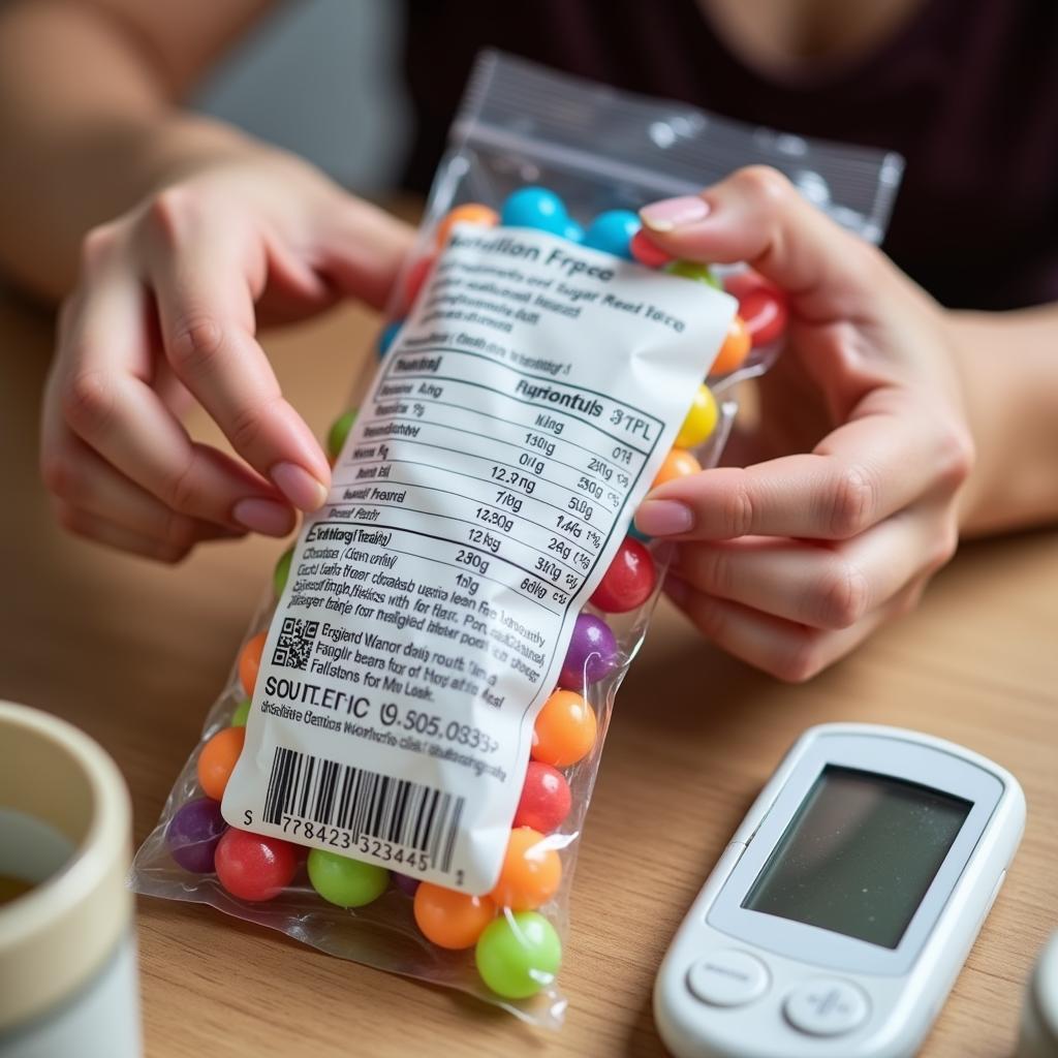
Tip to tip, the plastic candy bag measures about 202 millimetres.
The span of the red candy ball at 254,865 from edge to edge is 17 millimetres.
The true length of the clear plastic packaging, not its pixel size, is 206 millimetres.
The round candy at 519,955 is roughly 18 millimetres across.
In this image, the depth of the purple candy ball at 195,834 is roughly 410 millimetres.
